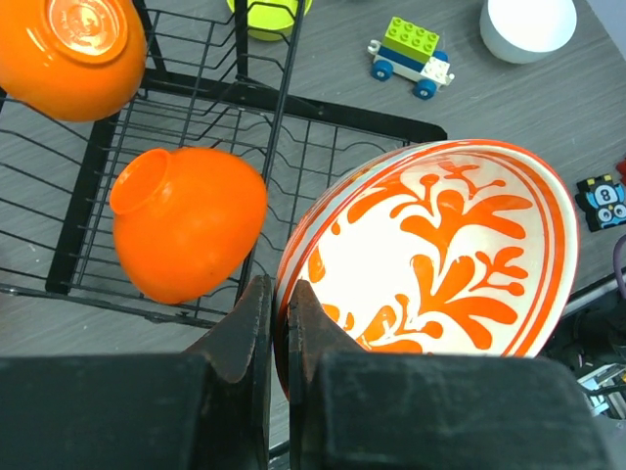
Input: Where along the depth axis is the spot at pixel x=612, y=187, counting from the camera (cm)?
Output: 58.4
Input: For this photo, is the spot at pixel x=473, y=285 or the spot at pixel x=165, y=188 closer to the camera?
Output: spot at pixel x=473, y=285
Input: Please identify which of the spot at pixel x=593, y=54 and the spot at pixel x=338, y=157 is nearest the camera.
Output: spot at pixel x=338, y=157
Input: The spot at pixel x=473, y=285 and the spot at pixel x=165, y=188: distance (cm)?
Output: 16.9
Input: What's the camera depth reading for the spot at pixel x=378, y=187 (cm)?
Output: 16.1
Input: Now find how far the spot at pixel x=612, y=187 is from the spot at pixel x=338, y=157. (in cm)
Output: 36.9
Input: Estimate depth: the spot at pixel x=428, y=137. (in cm)
Output: 53.8
